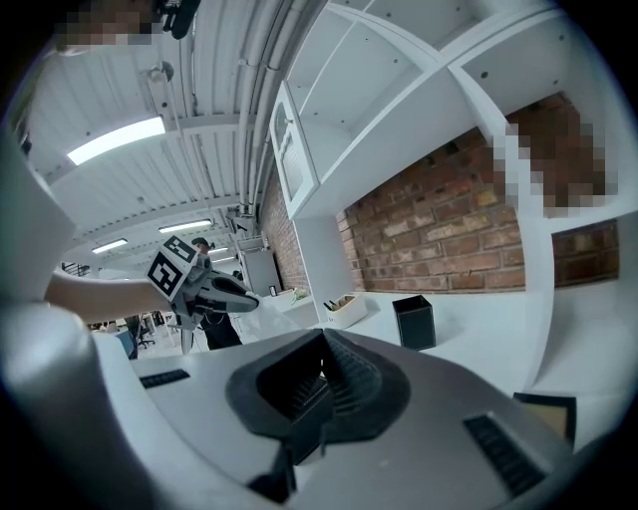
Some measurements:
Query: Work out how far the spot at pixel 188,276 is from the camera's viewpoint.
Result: 186 millimeters
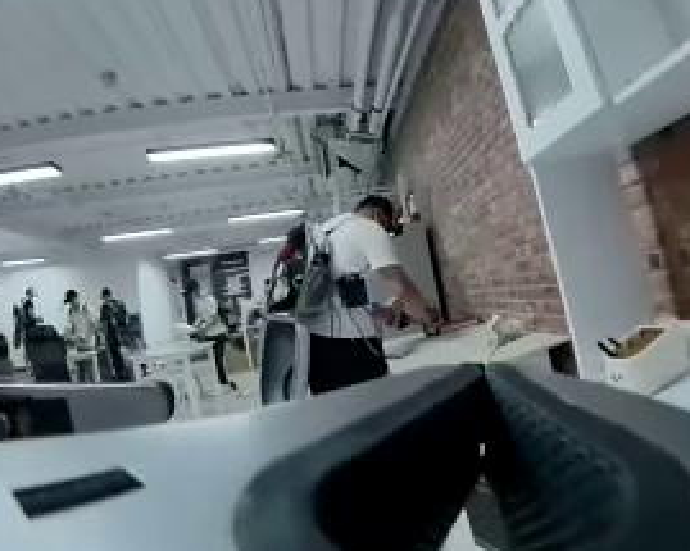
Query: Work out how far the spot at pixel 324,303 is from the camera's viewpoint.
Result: 1571 millimeters
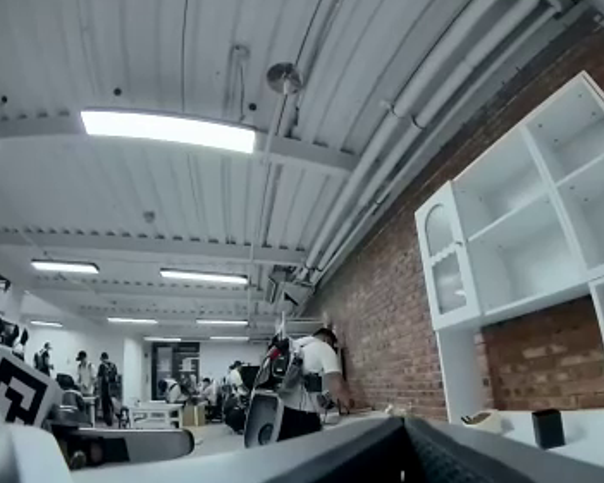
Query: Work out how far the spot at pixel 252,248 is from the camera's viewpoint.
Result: 3338 millimeters
